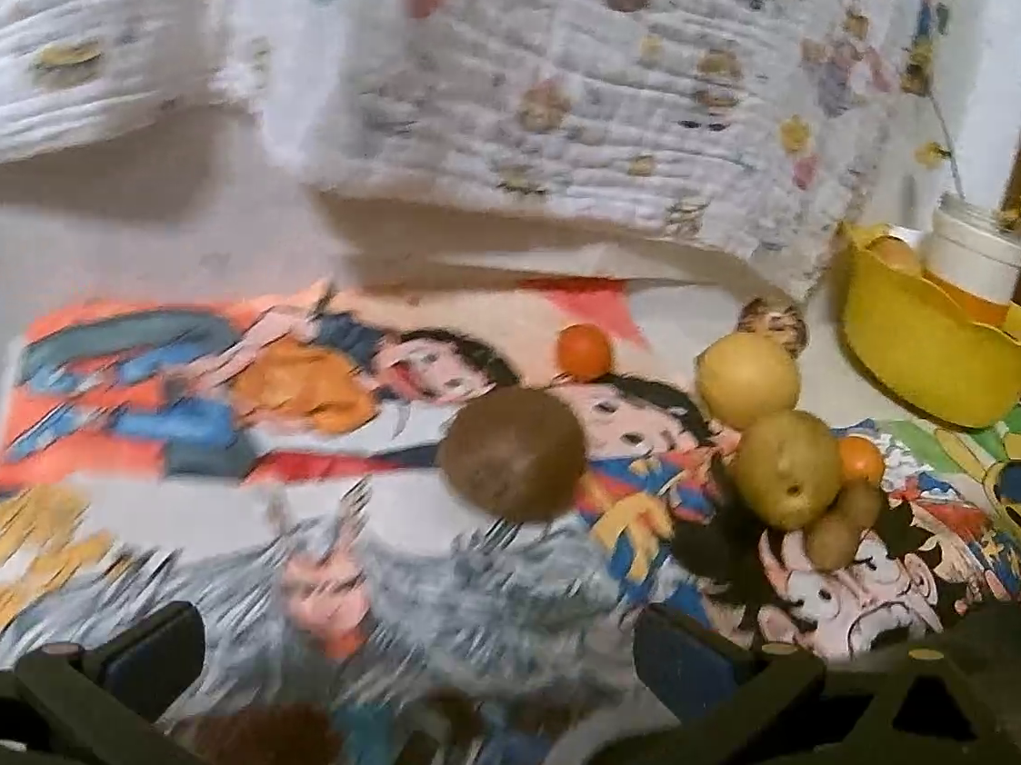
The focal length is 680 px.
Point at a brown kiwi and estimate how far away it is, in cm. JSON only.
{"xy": [511, 452], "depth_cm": 24.9}
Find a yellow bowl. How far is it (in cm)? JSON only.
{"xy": [960, 370], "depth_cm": 36.1}
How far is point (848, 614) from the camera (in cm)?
24.7
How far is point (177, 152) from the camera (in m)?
0.31
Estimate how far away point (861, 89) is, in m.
0.35
